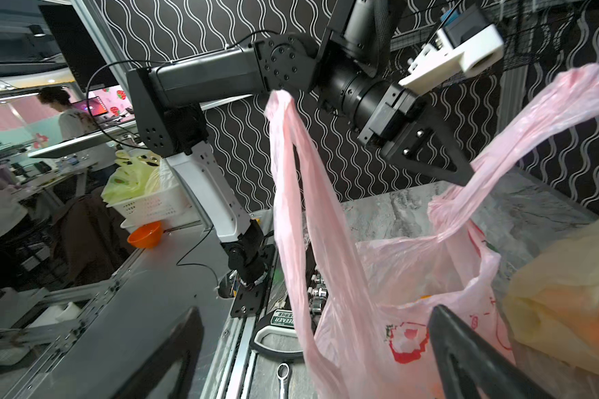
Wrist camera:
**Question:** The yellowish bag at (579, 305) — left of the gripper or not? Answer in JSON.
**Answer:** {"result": false}

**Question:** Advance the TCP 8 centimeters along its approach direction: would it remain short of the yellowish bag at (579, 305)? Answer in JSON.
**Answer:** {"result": true}

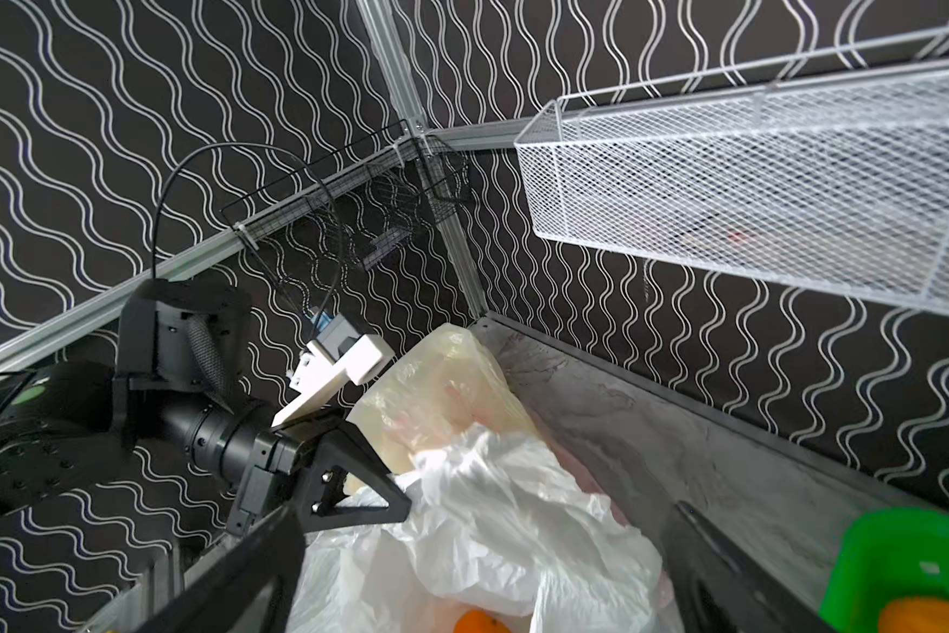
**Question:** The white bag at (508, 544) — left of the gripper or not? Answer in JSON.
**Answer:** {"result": false}

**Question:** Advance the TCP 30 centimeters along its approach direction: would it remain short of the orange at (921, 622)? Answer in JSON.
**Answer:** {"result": false}

